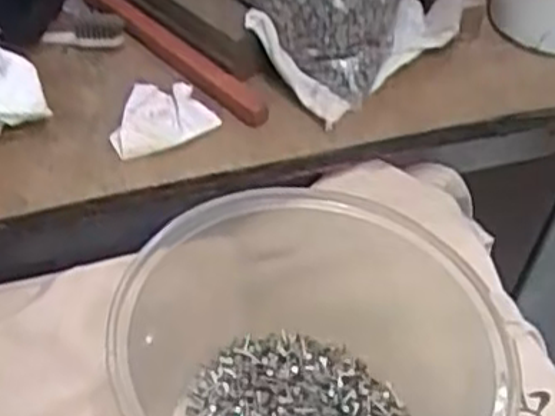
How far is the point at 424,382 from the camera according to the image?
362 mm

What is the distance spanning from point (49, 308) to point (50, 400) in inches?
1.81

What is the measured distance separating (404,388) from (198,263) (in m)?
0.103

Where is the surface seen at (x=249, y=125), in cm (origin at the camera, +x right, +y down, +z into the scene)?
(-1.4, -4.3, 44.7)

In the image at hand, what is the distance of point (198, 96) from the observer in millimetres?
452

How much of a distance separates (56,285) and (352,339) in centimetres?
13.8

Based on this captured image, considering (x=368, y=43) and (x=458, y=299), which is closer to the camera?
(x=458, y=299)

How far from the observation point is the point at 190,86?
1.476 ft

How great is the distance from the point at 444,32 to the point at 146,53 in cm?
16.3

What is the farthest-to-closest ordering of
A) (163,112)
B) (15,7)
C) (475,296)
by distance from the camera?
(15,7), (163,112), (475,296)

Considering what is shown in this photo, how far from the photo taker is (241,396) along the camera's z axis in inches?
14.70

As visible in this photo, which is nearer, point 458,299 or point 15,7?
point 458,299

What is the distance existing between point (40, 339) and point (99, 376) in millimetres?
36

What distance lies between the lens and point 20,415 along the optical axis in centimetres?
35.6

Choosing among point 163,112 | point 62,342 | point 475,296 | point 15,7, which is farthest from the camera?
point 15,7

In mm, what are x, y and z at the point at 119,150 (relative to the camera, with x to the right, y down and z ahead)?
(-79, -29, 425)

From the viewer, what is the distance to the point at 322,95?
44.8 centimetres

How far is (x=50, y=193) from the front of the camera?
40.5cm

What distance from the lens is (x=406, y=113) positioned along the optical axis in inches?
18.85

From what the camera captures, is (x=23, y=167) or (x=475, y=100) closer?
(x=23, y=167)

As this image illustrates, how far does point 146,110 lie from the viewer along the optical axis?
0.436 metres

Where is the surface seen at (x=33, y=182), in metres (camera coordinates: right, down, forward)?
(-0.118, -0.012, 0.410)

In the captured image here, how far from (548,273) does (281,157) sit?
240 millimetres
